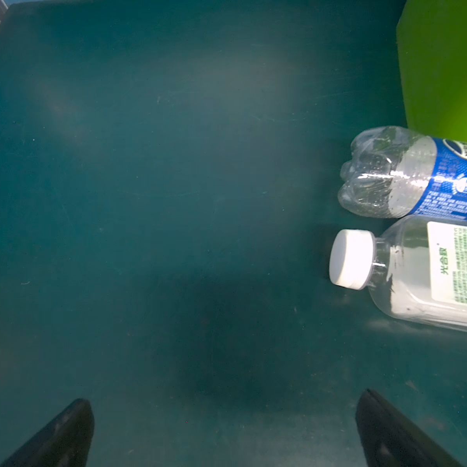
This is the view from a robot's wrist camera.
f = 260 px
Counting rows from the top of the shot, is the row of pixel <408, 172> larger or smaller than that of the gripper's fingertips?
The row number is smaller for pixel <408, 172>.
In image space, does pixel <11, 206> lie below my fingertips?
No.
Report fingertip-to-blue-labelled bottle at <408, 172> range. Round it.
My estimate: 18 centimeters.
